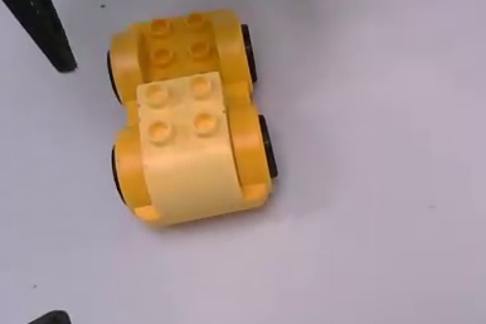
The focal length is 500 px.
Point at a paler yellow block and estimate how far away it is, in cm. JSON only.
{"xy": [192, 155], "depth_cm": 17.5}
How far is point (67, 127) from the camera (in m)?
0.222
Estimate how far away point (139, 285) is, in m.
0.192
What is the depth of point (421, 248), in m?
0.200
